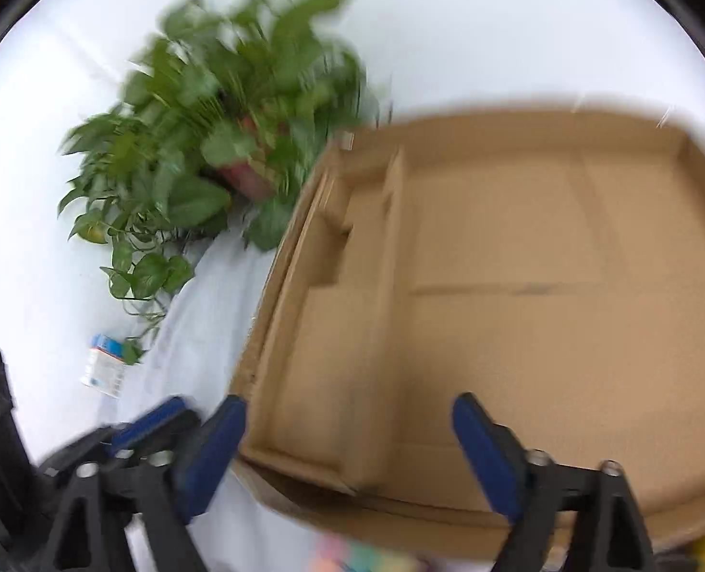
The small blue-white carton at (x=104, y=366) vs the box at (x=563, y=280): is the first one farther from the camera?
Yes.

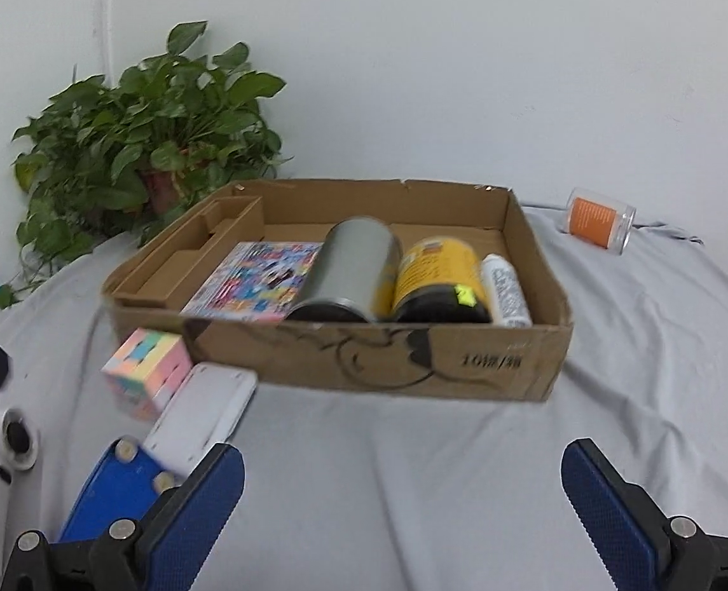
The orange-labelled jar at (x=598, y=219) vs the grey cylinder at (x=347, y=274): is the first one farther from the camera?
Yes.

